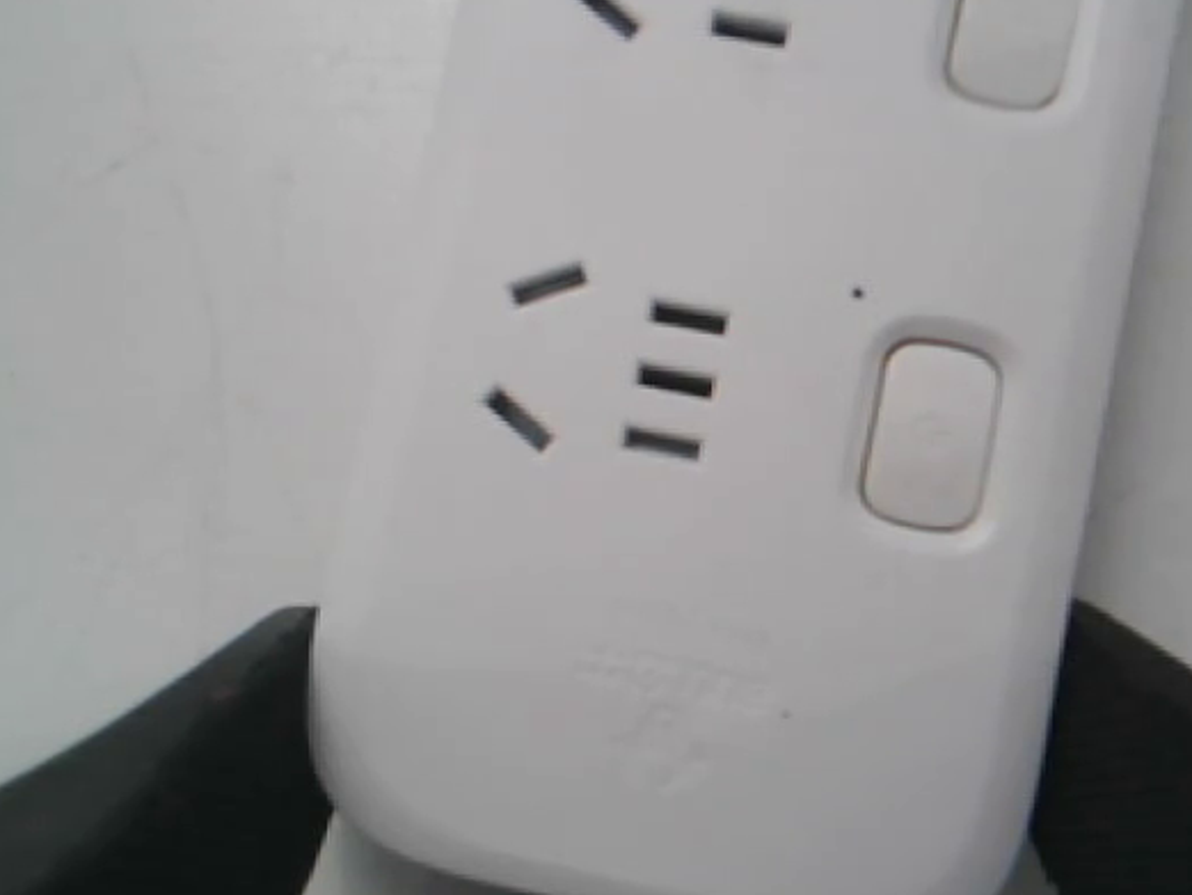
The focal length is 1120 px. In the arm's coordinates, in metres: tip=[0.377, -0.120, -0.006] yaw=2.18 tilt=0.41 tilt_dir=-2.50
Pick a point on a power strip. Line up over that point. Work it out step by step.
Power strip: pixel (698, 619)
Going straight down, the gripper lands at: (686, 730)
Error right in the image ≈ 0.001 m
Error up in the image ≈ 0.012 m
Image right, in the arm's axes = (cos(yaw), sin(yaw)) = (cos(2.18), sin(2.18)) = (-0.572, 0.820)
Image up, in the arm's axes = (-sin(yaw), cos(yaw)) = (-0.820, -0.572)
Move = error right × image right + error up × image up = 0.001 × (-0.572, 0.820) + 0.012 × (-0.820, -0.572) = (-0.010, -0.006) m
Goal = tip + move = (0.377, -0.120) + (-0.010, -0.006) = (0.367, -0.126) m
Distance to move = √((-0.010)² + (-0.006)²) = 0.012 m
Already lined up (within 0.02 m)? 0.012 < 0.02, so yes
